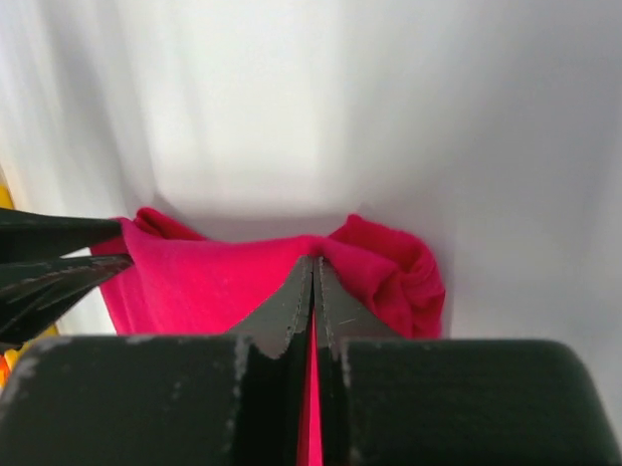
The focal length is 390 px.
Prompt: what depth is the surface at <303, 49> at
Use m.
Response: 0.154 meters

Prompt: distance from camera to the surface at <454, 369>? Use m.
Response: 0.036 meters

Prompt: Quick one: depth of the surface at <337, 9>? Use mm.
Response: 141 millimeters

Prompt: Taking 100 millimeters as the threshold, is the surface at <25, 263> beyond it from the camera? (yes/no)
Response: yes

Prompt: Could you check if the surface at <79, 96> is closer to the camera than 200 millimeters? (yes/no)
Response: no

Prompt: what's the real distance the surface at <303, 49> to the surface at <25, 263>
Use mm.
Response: 185 millimeters

